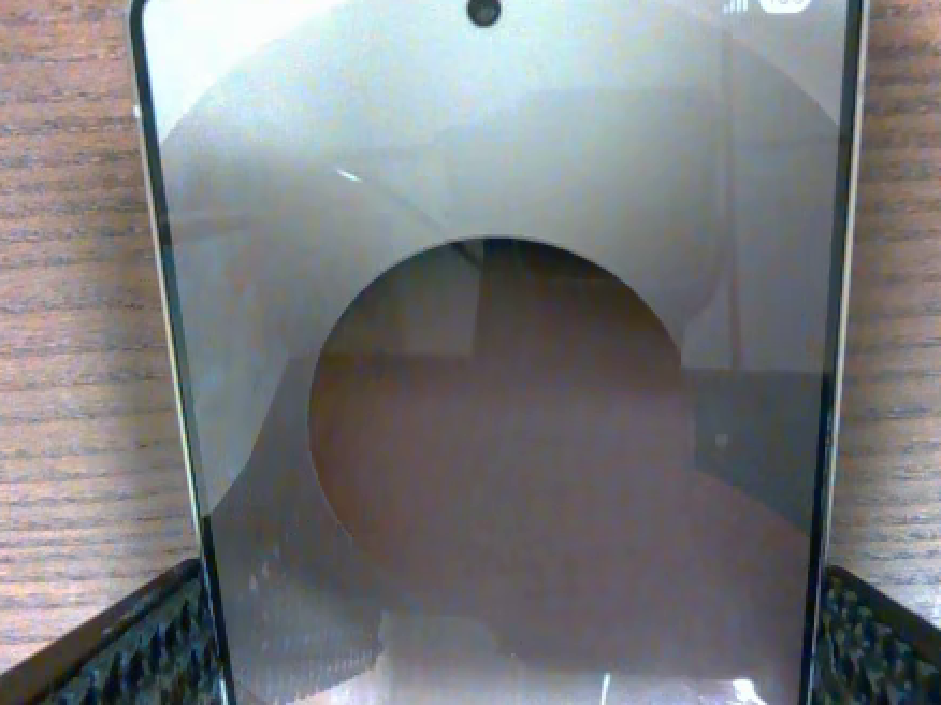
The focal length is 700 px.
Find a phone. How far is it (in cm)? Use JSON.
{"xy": [499, 173], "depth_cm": 7.4}
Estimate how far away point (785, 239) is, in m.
0.07
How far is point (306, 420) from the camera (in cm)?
8.1
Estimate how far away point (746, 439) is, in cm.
8.1
